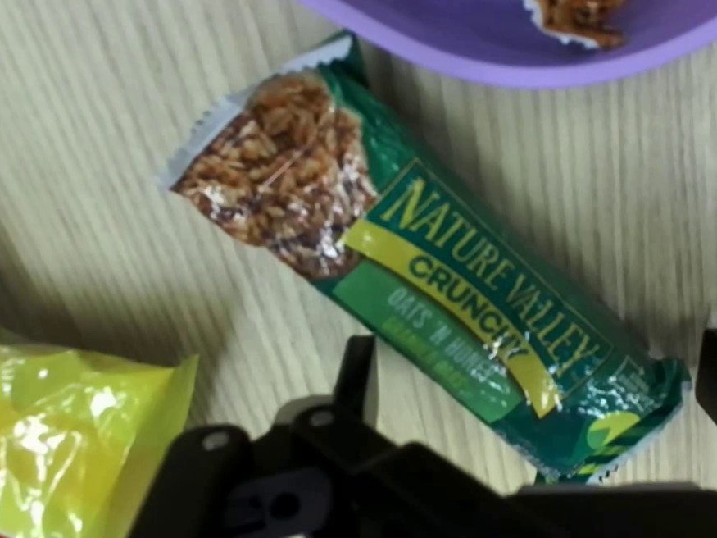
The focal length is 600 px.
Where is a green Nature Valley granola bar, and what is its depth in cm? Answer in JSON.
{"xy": [301, 166], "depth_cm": 12.8}
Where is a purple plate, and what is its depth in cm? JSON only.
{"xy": [473, 39], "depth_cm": 11.5}
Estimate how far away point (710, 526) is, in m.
0.085
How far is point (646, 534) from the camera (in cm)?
8.4
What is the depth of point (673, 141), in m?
0.143
